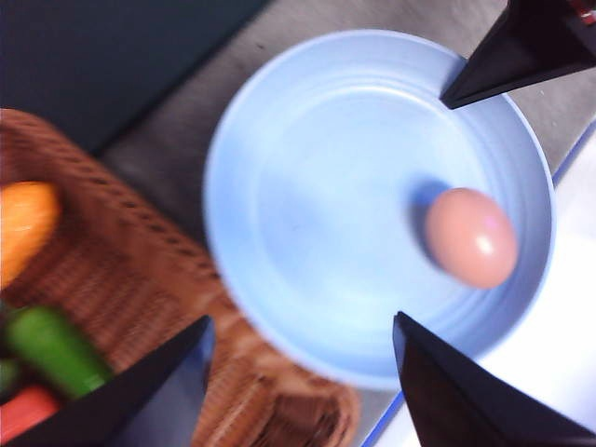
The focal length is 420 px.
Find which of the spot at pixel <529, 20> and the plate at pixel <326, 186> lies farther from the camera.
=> The plate at pixel <326, 186>, it's more distant.
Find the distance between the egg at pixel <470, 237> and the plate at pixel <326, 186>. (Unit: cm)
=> Approximately 9.1 cm.
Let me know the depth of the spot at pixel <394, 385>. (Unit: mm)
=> 226 mm, roughly.
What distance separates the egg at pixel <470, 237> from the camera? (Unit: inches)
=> Approximately 9.3 in.
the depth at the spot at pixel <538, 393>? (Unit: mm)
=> I'd estimate 326 mm.
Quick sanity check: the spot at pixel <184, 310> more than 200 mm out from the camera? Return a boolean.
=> True
